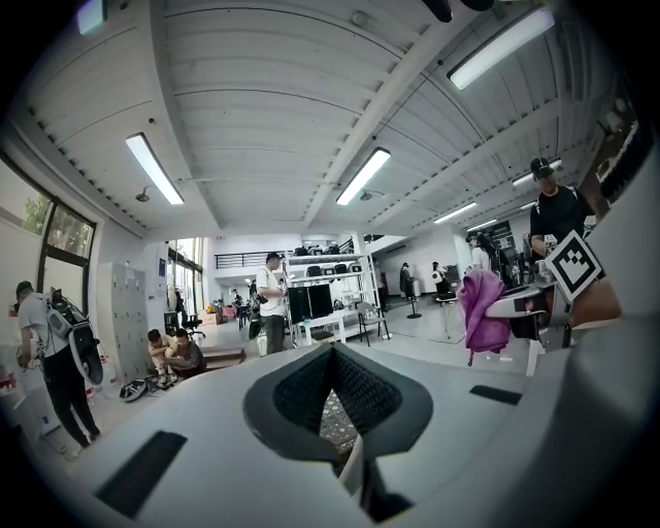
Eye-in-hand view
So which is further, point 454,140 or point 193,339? Point 193,339.
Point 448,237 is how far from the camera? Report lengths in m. 4.77 m.
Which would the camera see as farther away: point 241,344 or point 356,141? Point 241,344.
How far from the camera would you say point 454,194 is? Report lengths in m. 3.13 m.
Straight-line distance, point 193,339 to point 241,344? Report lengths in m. 1.77 m.
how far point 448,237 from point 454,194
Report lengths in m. 2.15 m.
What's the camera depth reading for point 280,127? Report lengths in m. 1.34 m.
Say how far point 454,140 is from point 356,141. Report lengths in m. 1.57 m.
